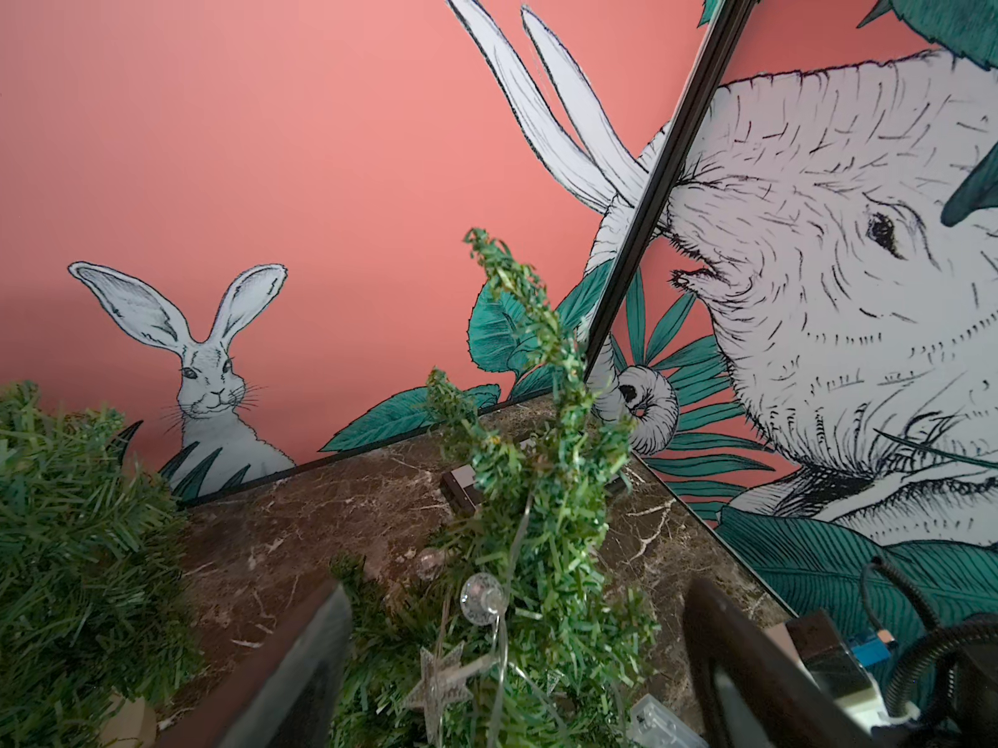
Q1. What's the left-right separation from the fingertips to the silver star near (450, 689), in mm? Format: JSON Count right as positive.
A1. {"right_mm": -24}

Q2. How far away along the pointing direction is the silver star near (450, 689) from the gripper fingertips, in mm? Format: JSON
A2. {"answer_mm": 27}

